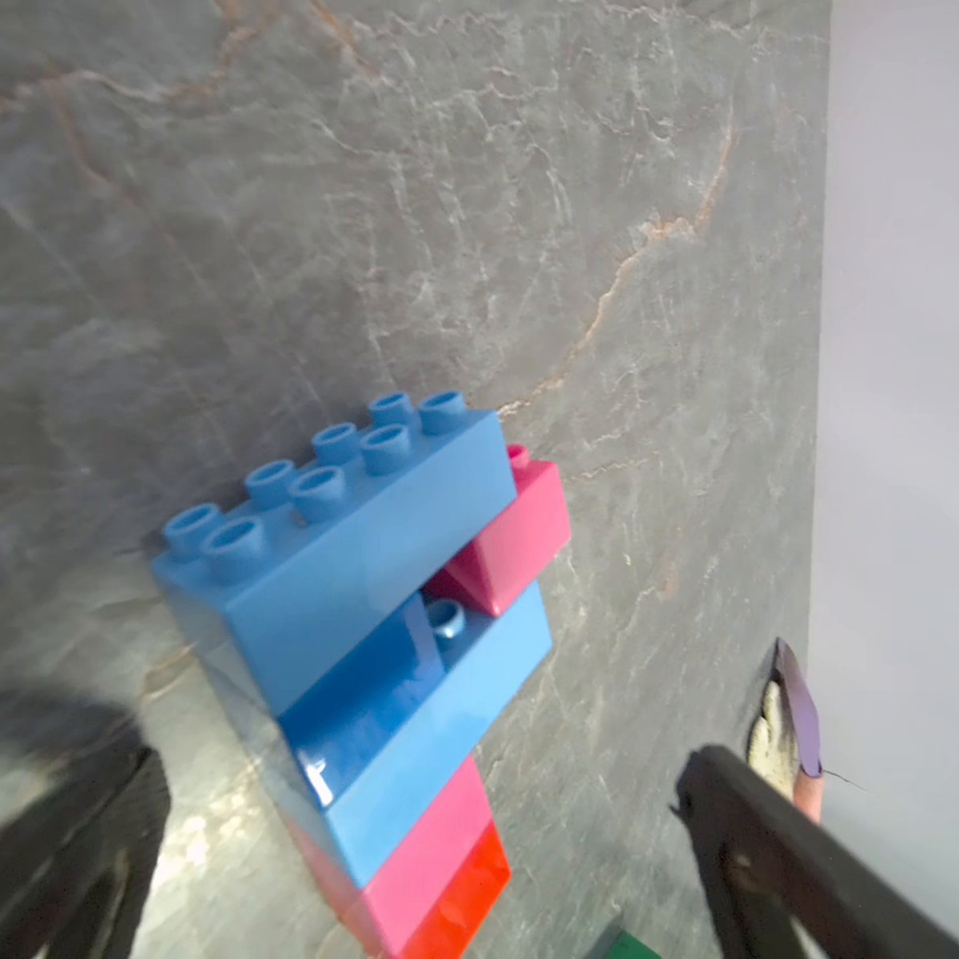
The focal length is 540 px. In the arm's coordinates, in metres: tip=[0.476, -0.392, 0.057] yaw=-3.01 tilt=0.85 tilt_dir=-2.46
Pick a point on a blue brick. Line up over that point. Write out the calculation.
Blue brick: pixel (280, 577)
Where the gripper would land: (401, 769)
Offset right in the image ≈ -0.022 m
Offset up in the image ≈ 0.037 m
Image right, in the arm's axes = (cos(yaw), sin(yaw)) = (cos(-3.01), sin(-3.01)) = (-0.991, -0.131)
Image up, in the arm's axes = (-sin(yaw), cos(yaw)) = (0.131, -0.991)
Move = offset right × image right + offset up × image up = -0.022 × (-0.991, -0.131) + 0.037 × (0.131, -0.991) = (0.027, -0.034) m
Goal = tip + move = (0.476, -0.392) + (0.027, -0.034) = (0.503, -0.426) m
Distance to move = √(0.027² + (-0.034)²) = 0.043 m
Lined up before moving (within 0.02 m)? 0.043 ≥ 0.02, so no
